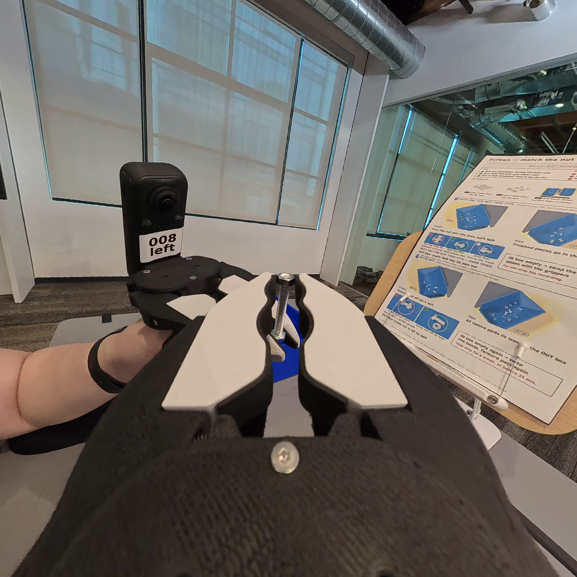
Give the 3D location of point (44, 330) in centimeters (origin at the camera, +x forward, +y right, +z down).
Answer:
(162.7, -163.7, 28.0)

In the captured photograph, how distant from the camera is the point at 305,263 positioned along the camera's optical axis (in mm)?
3787

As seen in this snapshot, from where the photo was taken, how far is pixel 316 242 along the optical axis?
375.2 cm

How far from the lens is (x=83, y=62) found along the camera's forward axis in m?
1.929

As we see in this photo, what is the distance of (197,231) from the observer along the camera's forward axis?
279.7 cm

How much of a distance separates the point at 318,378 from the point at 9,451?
47.1 centimetres

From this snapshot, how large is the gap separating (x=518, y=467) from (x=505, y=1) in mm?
3491

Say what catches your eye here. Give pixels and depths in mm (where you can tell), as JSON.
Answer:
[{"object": "instruction sheet", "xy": [499, 281], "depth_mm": 391}, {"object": "nut", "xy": [278, 334]}]

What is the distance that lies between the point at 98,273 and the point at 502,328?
303.2 centimetres

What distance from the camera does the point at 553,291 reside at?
344 mm

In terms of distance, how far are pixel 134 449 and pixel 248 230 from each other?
319.3 centimetres

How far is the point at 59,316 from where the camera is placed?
1791 mm

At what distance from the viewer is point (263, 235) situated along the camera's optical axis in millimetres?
3243

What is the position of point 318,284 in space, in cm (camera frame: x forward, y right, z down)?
(11.5, 1.4, -0.2)

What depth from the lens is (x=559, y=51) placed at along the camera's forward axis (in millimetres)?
1812

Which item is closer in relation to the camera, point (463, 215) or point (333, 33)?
point (463, 215)

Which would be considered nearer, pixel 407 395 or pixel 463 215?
pixel 407 395

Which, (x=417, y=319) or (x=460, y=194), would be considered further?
(x=460, y=194)
